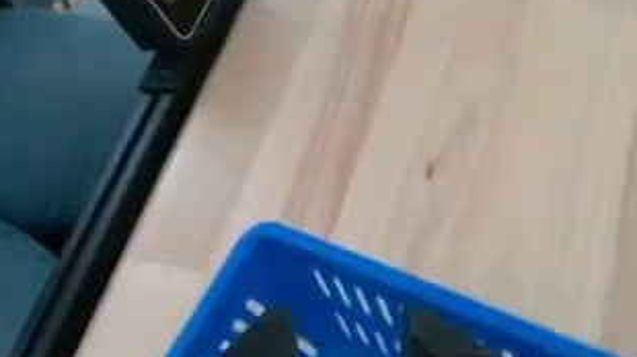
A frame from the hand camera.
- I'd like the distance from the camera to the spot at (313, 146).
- ~272 millimetres
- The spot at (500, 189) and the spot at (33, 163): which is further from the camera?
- the spot at (33, 163)
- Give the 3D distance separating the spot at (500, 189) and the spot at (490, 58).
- ~61 millimetres
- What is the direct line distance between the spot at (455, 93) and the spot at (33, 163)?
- ~431 millimetres
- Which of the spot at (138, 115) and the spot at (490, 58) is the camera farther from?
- the spot at (138, 115)
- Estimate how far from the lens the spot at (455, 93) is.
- ~261 millimetres
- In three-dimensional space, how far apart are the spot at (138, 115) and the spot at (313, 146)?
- ~97 millimetres
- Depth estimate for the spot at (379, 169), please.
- ~253 millimetres
